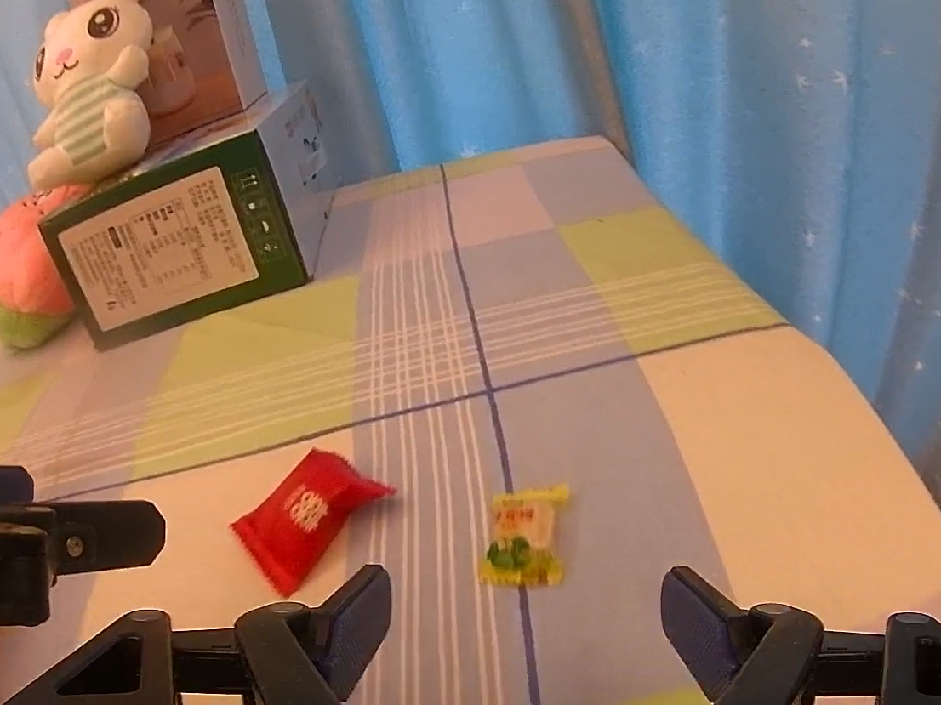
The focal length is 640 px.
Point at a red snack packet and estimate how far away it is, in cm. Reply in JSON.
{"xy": [297, 522], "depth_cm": 25.1}
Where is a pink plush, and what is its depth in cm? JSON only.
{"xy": [18, 273], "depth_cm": 42.4}
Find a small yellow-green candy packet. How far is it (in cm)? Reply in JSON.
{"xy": [519, 557], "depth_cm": 23.6}
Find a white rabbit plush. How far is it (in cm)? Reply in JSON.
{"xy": [94, 54], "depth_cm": 34.1}
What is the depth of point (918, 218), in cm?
69.2
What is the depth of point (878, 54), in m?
0.53
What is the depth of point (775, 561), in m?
0.22
